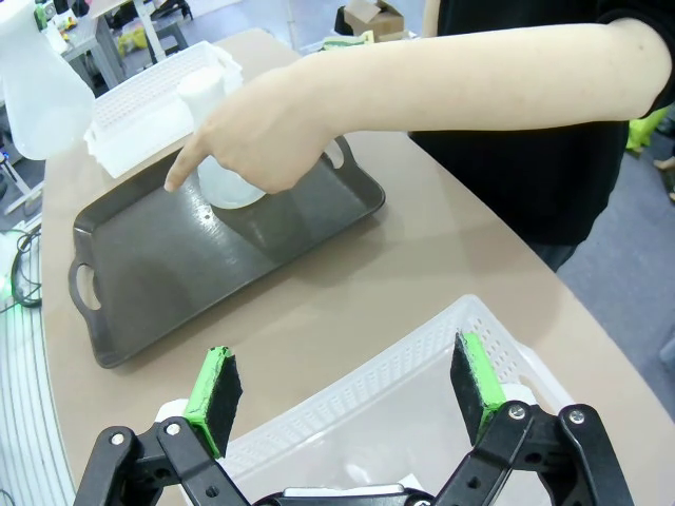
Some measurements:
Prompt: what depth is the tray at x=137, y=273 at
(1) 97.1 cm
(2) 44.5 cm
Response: 2

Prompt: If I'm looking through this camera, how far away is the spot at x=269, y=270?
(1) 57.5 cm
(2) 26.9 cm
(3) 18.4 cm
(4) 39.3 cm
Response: 4

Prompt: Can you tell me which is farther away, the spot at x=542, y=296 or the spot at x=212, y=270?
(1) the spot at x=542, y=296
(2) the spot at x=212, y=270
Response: 2

